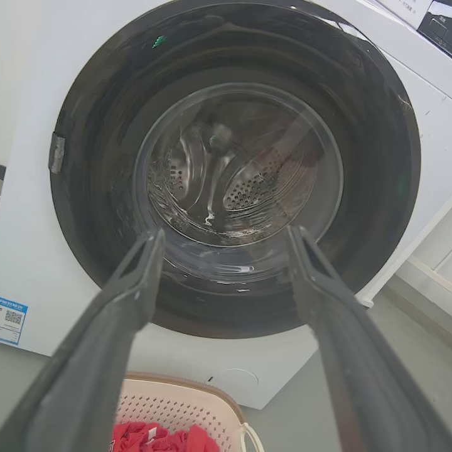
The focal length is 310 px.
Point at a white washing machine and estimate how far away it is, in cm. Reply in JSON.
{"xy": [230, 118], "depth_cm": 42.5}
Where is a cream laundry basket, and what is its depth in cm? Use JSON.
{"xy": [174, 402], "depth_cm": 54.5}
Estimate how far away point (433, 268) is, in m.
1.76
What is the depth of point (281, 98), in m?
0.39
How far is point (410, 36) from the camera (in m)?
0.37
